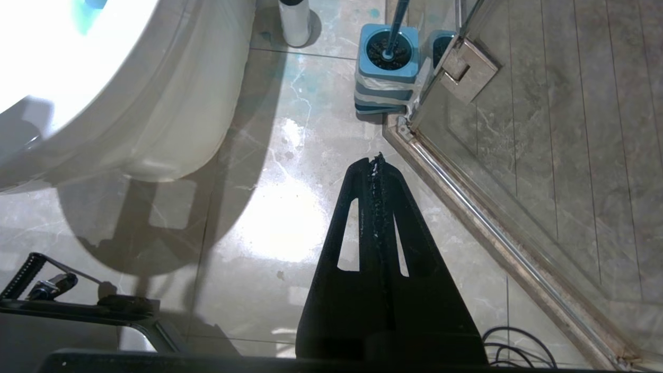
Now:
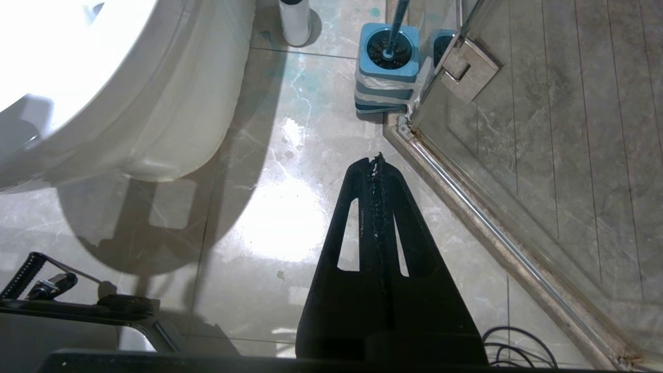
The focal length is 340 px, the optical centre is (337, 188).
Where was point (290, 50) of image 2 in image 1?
[289, 51]
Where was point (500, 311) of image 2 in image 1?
[500, 311]
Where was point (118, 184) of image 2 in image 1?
[119, 185]
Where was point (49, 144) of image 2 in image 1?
[49, 145]
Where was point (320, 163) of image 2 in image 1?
[320, 163]
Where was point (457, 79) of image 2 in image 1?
[457, 80]
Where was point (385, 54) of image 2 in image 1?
[385, 55]
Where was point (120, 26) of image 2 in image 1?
[120, 27]
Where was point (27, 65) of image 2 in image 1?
[28, 66]
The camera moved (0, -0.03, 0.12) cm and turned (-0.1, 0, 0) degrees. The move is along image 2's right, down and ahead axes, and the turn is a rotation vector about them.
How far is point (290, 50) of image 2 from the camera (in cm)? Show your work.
Match in image 1: (289, 51)
Lens distortion: small
Corrected for the turn = (289, 51) rotated by (0.1, 0, 0) degrees = (289, 50)
Shift in x = 289 - 290 = -1 px, too small to triangulate
Depth by eye ~ 76.6 cm
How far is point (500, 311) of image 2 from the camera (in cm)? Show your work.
Match in image 1: (500, 311)
Lens distortion: small
Corrected for the turn = (500, 311) rotated by (0.1, 0, 0) degrees = (500, 310)
Shift in y = 310 - 311 = -1 px, too small to triangulate
Depth by eye ~ 65.4 cm
